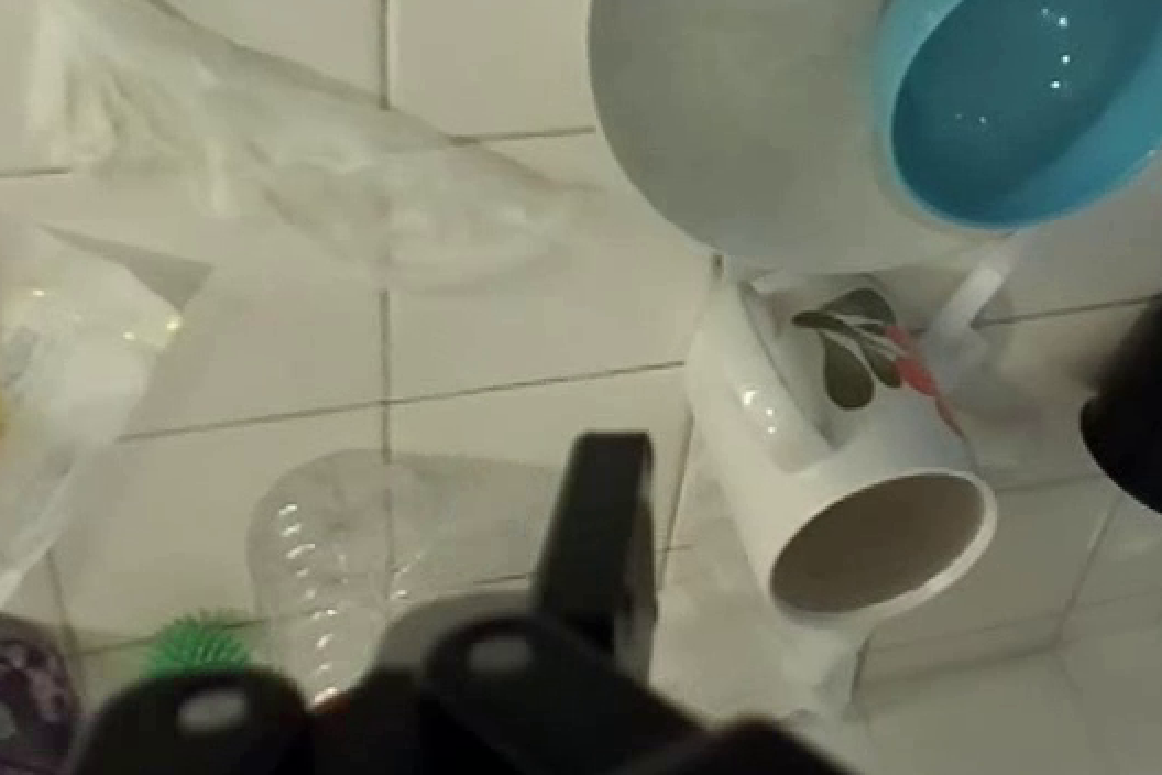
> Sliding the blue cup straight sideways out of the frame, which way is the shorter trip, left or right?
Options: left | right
right
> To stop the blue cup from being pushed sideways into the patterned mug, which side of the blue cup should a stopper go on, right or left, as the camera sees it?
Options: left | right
left
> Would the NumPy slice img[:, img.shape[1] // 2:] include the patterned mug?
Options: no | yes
yes
